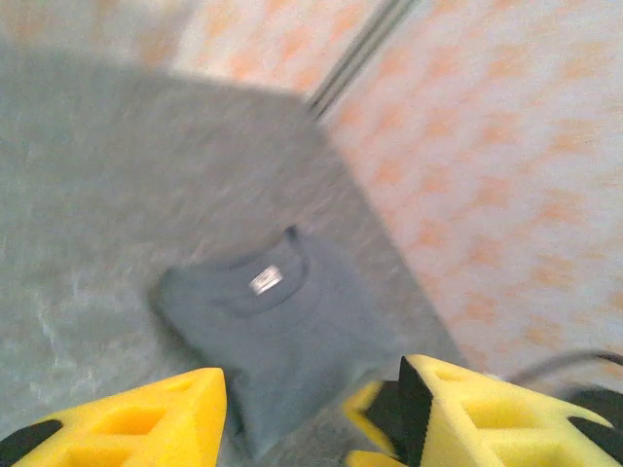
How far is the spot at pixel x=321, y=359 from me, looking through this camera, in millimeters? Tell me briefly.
The camera sees the spot at pixel x=321, y=359 at a depth of 410 mm.

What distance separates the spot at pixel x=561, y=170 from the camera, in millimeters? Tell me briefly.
Along the camera's viewing axis, the spot at pixel x=561, y=170 is 515 mm out.

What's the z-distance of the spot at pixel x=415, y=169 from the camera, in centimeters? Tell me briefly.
The spot at pixel x=415, y=169 has a depth from the camera of 66.3 cm.

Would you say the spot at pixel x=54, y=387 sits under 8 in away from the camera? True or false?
false

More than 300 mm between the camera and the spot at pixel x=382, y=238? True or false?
true

